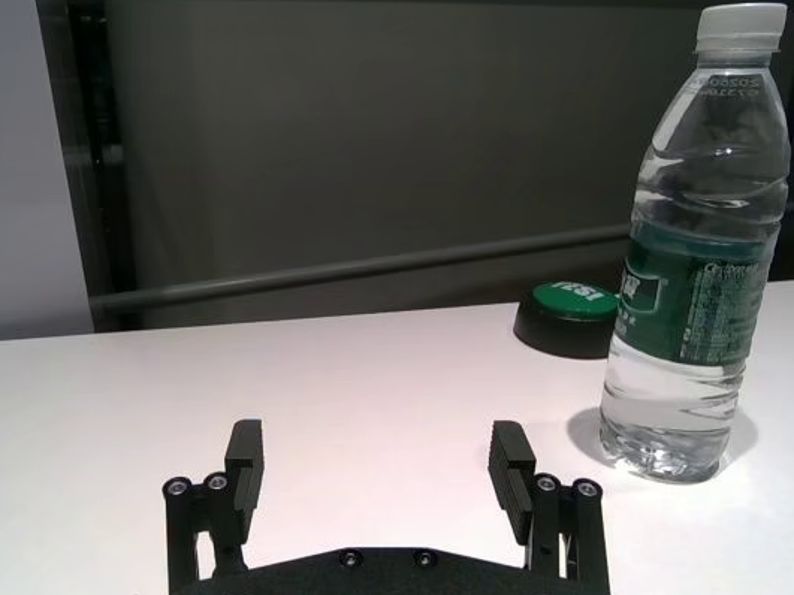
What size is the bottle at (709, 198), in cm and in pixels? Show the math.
Actual size ≈ 22.7 cm
Edge pixels: (654, 478), (749, 3)
Size in pixels = sqrt((749 - 654)^2 + (478 - 3)^2) = 484 px
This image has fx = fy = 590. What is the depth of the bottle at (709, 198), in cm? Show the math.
Depth = focal length * actual size / size in pixels = 590 * 22.7 / 484 = 27.7 cm
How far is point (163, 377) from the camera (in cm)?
42.4
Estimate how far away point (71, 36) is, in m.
0.759
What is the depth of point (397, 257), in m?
0.798
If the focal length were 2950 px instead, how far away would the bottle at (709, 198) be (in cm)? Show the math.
Depth = focal length * actual size / size in pixels = 2950 * 22.7 / 484 = 138.4 cm
